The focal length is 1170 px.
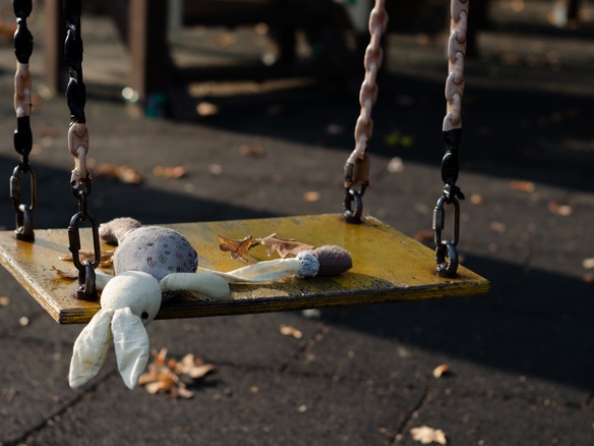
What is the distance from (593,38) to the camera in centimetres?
1186

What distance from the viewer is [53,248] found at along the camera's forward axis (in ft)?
9.14

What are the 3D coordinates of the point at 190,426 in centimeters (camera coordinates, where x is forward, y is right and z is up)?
(354, -32, -61)

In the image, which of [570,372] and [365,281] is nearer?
[365,281]

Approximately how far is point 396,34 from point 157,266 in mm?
9252

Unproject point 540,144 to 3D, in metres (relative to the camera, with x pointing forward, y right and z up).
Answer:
(7.23, 1.52, 0.49)

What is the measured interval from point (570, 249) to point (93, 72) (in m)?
4.70

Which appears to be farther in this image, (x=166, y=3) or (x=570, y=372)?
(x=166, y=3)

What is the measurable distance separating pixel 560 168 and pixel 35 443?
13.5 ft

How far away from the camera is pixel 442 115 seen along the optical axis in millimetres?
7866

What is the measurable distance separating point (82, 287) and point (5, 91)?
599 cm

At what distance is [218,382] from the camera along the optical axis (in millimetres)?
3845

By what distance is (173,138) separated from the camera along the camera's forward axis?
7.05 m

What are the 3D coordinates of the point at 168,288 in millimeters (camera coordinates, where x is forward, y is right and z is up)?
(2405, -264, -135)

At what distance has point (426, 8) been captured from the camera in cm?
1226

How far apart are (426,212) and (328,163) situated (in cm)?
102

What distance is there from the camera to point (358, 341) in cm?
419

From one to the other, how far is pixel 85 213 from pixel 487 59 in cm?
818

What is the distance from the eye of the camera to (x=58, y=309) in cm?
232

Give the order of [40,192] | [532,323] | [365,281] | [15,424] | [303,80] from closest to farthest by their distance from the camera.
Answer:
[365,281] → [15,424] → [532,323] → [40,192] → [303,80]

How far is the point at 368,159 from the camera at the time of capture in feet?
10.6

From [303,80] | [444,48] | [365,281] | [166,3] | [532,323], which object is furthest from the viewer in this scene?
[444,48]

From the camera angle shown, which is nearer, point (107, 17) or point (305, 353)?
point (305, 353)
